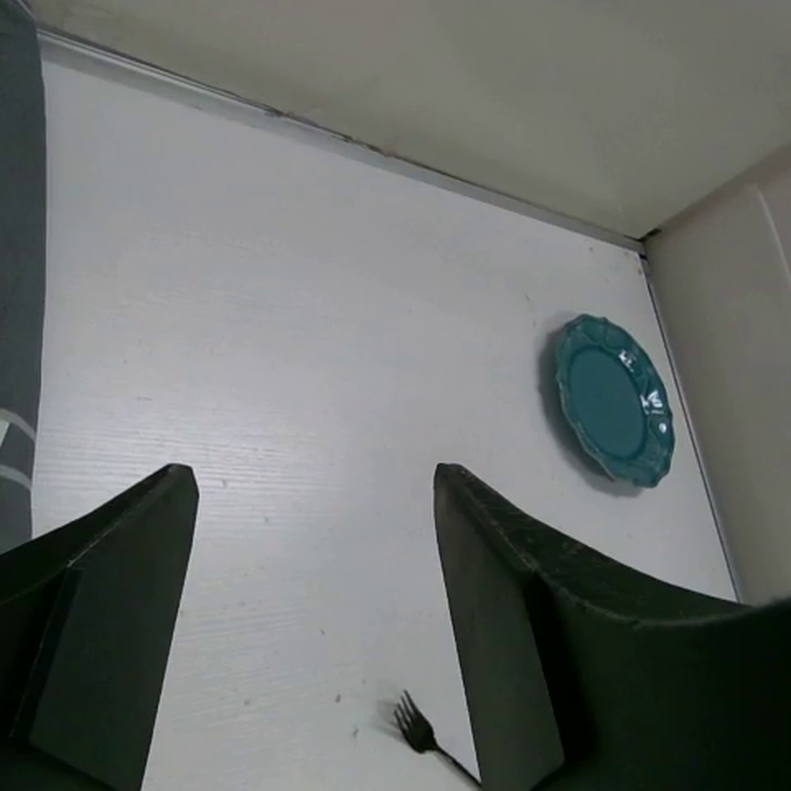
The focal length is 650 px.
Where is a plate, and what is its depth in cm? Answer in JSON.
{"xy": [612, 388], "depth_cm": 74.4}
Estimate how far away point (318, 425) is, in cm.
51.4
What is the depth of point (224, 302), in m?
0.503
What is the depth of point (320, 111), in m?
0.638
